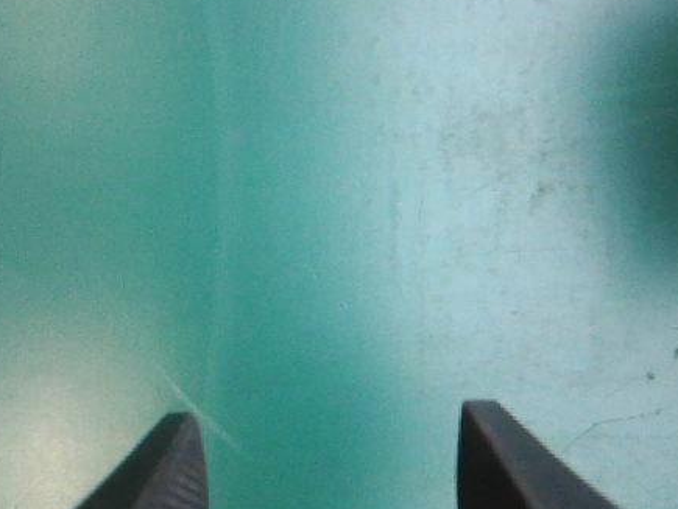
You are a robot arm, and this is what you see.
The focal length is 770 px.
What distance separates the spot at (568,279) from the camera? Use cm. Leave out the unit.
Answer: 29.9
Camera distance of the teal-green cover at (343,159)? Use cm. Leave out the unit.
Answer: 30.7
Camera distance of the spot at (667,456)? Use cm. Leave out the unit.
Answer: 29.0
